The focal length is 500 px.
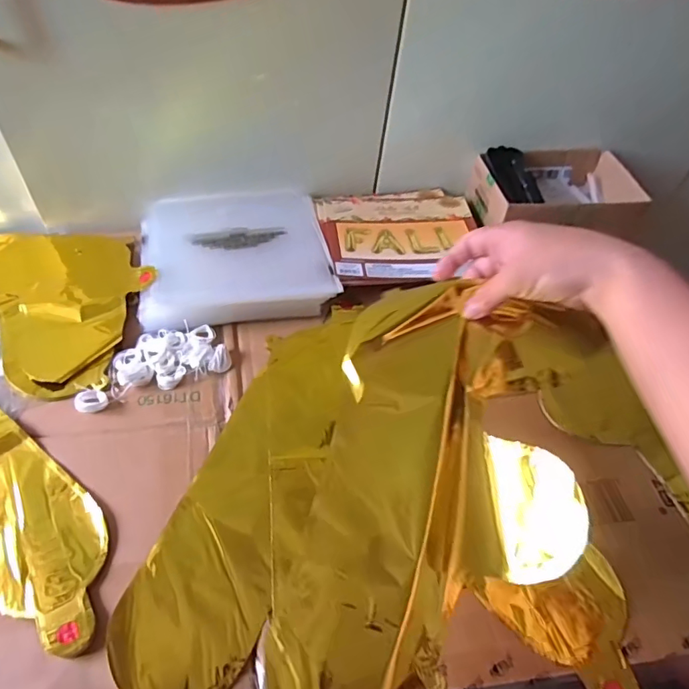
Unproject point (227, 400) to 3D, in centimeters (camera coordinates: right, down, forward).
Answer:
(-12.3, 6.0, 50.1)

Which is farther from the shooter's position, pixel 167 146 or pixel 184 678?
pixel 167 146

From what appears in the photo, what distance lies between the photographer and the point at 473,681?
37.0 centimetres

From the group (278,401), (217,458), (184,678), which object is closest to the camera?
(184,678)

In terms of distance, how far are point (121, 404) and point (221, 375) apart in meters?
0.107

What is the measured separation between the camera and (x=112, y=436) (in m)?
0.461

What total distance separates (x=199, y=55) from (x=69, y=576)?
63.6 cm

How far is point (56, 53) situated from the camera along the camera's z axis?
573 millimetres

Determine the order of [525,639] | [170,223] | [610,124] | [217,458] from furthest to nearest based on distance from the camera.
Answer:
[610,124]
[170,223]
[217,458]
[525,639]

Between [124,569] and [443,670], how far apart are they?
10.47 inches

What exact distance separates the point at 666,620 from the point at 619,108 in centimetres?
66.9

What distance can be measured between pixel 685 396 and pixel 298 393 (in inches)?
12.34

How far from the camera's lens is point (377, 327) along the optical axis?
43.4 centimetres

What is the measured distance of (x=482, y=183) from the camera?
708mm

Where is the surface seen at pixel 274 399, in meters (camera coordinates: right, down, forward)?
(-0.075, 0.058, 0.505)

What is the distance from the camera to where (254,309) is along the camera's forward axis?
1.870 ft

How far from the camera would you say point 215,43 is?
0.662 m

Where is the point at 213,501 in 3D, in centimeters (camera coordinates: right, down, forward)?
(-11.9, 14.3, 42.6)

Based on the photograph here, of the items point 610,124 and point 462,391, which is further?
point 610,124

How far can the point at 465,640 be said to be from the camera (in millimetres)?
386

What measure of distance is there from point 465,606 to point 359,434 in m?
0.167

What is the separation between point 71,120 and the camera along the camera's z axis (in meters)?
0.604
